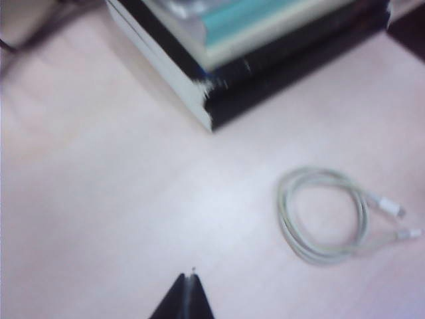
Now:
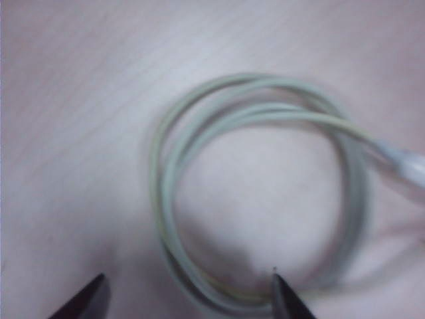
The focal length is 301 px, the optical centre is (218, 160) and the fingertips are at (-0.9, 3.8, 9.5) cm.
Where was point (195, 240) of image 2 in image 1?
[299, 220]
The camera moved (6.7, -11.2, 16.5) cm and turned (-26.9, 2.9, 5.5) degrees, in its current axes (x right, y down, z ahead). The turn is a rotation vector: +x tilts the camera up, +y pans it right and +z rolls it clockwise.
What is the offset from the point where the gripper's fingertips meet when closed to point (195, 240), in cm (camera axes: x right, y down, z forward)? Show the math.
In image 1: (299, 220)
Lens distortion: small
Without the rotation = (299, 220) rotated by (26.9, -2.9, -5.5) degrees = (283, 69)
Disparity in y = 69 - 240 = -171 px
Pixels from centre = 69 - 160 = -91 px
Depth = (focal length * move down - pixels from centre * move ahead) / disparity = (301 * (-11.2) - (-91) * 16.5) / (-171) = (-3371.2 - (-1501.5)) / (-171) = -1869.7 / (-171) = 10.9 cm
Right of the camera = (x - centre x) * depth / focal length = (195 - 218) * 10.9 / 301 = -0.8 cm
Down from the camera = (y - centre y) * depth / focal length = (240 - 160) * 10.9 / 301 = 2.9 cm
From the fingertips = (right, down, depth) - fingertips = (-0.8, 2.9, 10.9) - (-0.9, 3.8, 9.5) = (0.1, -0.9, 1.4) cm
Would closing now pinch that exact spot? no
